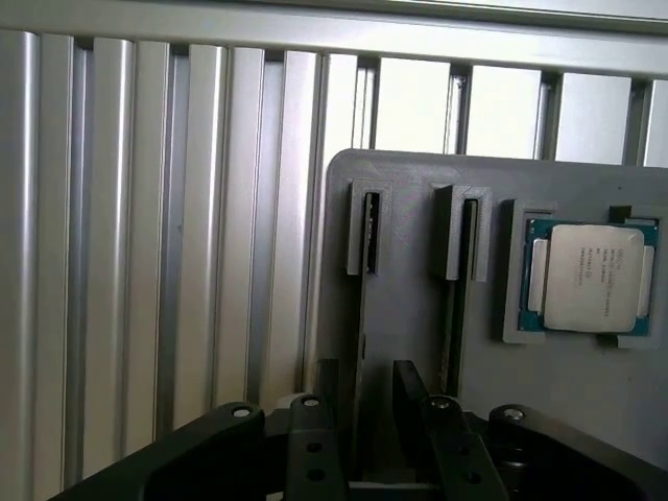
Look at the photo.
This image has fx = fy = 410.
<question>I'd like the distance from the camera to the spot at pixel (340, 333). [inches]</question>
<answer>About 7.0in</answer>
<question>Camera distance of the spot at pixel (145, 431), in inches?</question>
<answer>About 7.2in</answer>
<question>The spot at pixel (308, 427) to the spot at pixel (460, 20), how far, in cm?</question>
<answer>About 17.7cm</answer>
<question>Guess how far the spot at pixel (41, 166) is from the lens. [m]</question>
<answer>About 0.176m</answer>
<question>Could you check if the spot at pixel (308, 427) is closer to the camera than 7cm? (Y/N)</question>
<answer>N</answer>
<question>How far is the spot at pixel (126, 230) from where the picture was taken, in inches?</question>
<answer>About 7.1in</answer>
